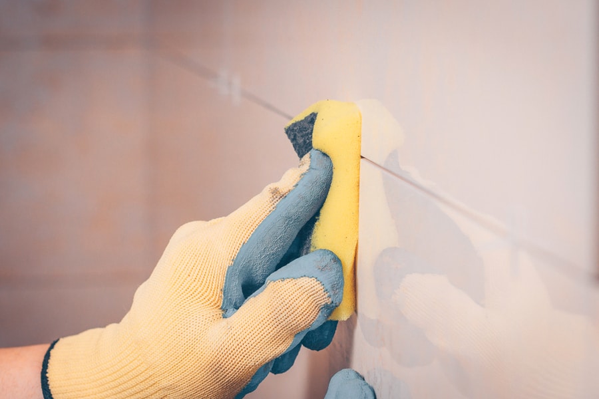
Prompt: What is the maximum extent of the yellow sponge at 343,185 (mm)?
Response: 105

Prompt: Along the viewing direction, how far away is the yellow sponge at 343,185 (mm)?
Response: 338

